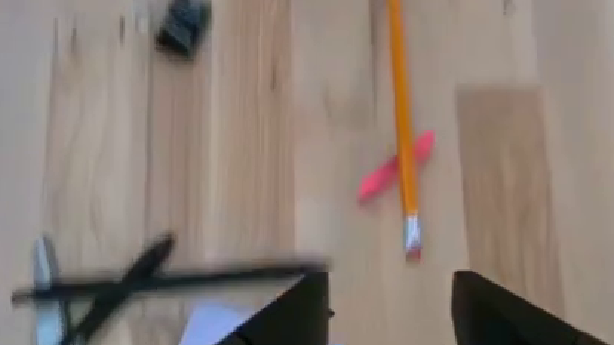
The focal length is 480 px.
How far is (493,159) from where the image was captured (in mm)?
246

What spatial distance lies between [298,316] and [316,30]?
218 mm

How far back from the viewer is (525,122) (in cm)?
25.0

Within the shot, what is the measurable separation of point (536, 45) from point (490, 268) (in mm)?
127

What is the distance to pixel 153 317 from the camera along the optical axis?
239 millimetres

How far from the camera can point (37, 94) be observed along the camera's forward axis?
0.901ft

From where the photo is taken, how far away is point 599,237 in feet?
0.760

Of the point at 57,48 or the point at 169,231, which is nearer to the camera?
the point at 169,231

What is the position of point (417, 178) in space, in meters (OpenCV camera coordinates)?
(0.058, 0.003, 0.246)

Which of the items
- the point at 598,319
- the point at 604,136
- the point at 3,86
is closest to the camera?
the point at 598,319

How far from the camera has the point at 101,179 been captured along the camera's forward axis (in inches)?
10.21

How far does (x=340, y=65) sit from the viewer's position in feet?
0.873

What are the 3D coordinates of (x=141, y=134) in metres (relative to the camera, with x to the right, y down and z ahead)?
(-0.087, -0.020, 0.264)

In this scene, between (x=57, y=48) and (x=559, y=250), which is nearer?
(x=559, y=250)

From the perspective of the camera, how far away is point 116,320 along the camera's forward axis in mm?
240

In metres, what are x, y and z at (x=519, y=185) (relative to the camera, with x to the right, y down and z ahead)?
(0.111, 0.007, 0.242)

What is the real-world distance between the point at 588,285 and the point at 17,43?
1.084 ft

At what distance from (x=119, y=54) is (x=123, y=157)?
0.194ft

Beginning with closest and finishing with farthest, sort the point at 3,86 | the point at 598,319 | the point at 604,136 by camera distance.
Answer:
the point at 598,319, the point at 604,136, the point at 3,86

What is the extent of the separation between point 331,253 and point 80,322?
0.126 m

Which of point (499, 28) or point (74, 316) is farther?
point (499, 28)

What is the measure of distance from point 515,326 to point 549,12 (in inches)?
9.74

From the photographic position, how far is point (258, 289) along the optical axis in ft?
0.782
